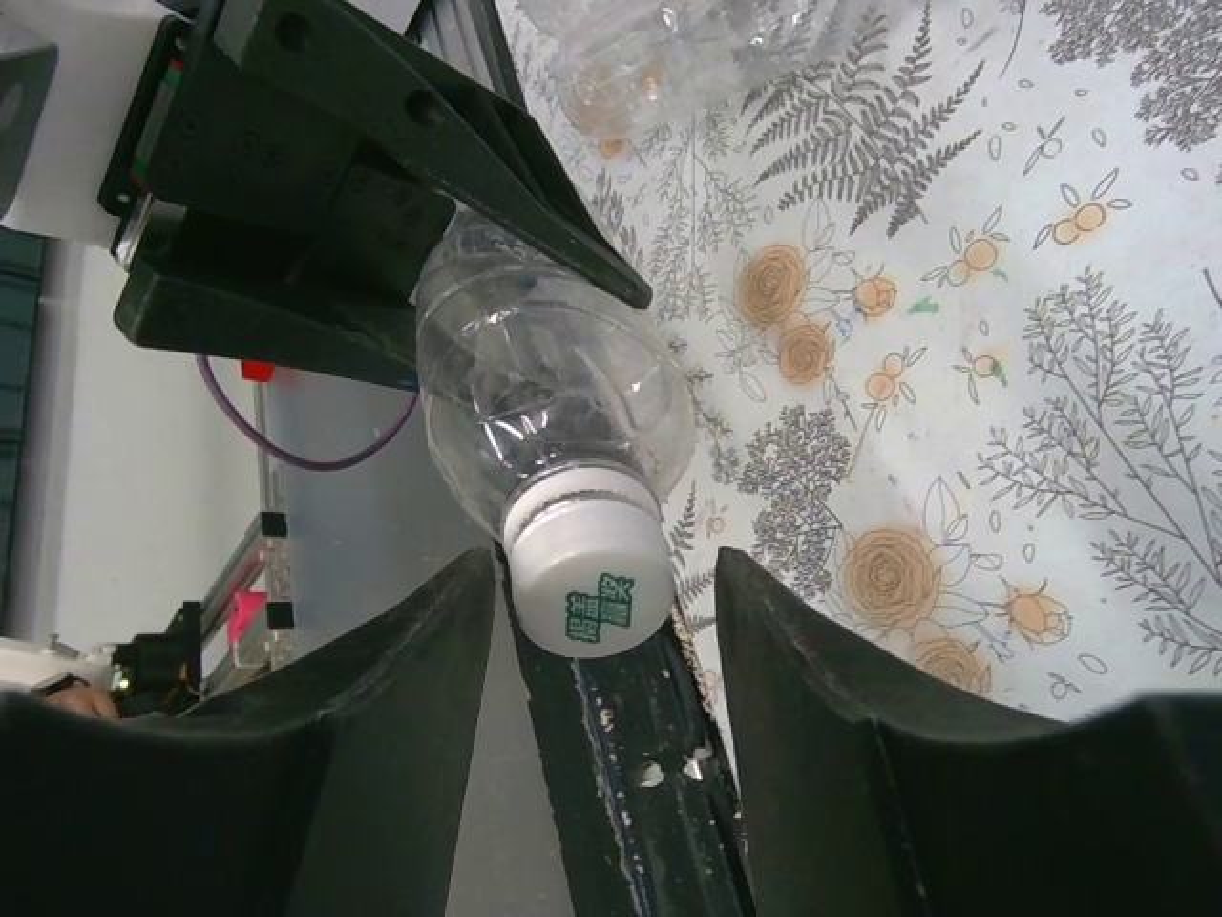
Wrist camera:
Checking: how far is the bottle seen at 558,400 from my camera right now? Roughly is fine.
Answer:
15 centimetres
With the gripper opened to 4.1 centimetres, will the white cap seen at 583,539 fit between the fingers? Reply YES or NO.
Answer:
YES
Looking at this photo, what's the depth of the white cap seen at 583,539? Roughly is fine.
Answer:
13 centimetres
